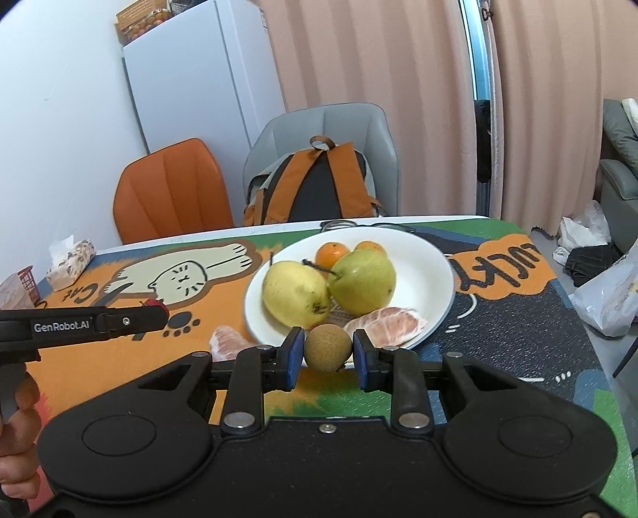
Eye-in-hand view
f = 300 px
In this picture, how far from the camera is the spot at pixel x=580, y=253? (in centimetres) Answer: 118.3 cm
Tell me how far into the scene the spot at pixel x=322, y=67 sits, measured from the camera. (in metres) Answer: 1.212 m
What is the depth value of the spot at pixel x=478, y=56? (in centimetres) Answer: 111.3 cm
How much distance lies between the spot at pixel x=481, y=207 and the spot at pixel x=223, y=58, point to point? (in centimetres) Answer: 152.5 cm
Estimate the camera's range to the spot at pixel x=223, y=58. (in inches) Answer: 33.1 in
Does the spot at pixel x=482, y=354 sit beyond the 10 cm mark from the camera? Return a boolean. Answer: True
